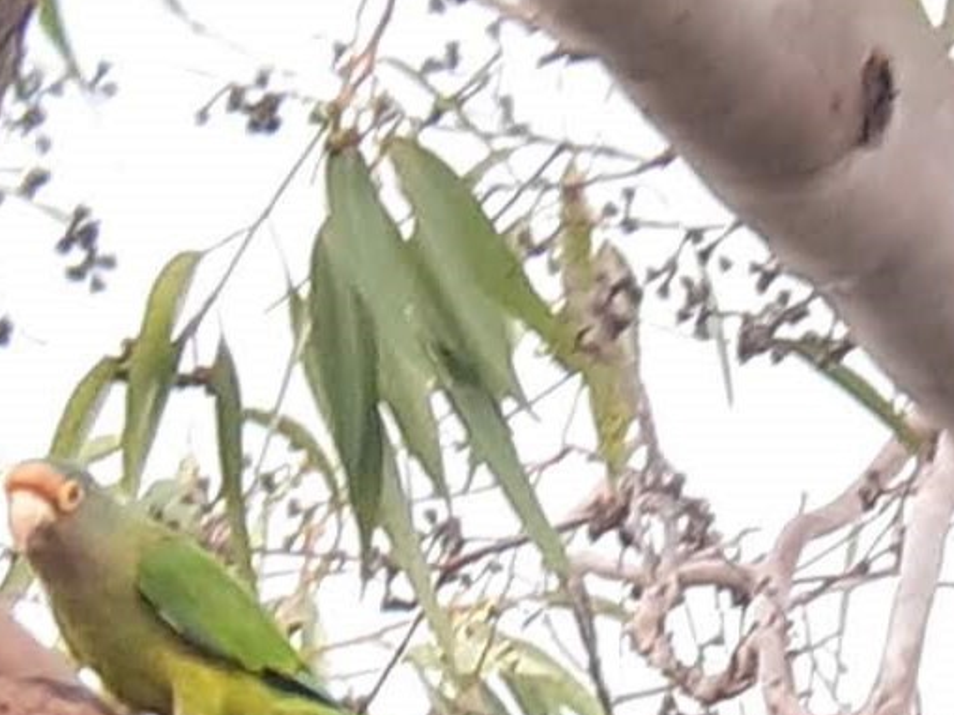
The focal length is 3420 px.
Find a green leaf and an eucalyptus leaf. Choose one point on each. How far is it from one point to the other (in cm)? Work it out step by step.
Green leaf: at (384, 304), depth: about 146.5 cm
Eucalyptus leaf: at (346, 380), depth: about 147.5 cm
Gap across the image: about 3.5 cm
Depth gap = 147.5 - 146.5 = 1.0 cm
Total distance = sqrt(gap across the image^2 + depth gap^2) = sqrt(3.5^2 + 1.0^2) = 3.6 cm
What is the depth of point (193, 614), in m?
1.390
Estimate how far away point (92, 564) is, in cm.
138.5
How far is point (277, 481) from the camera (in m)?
1.894
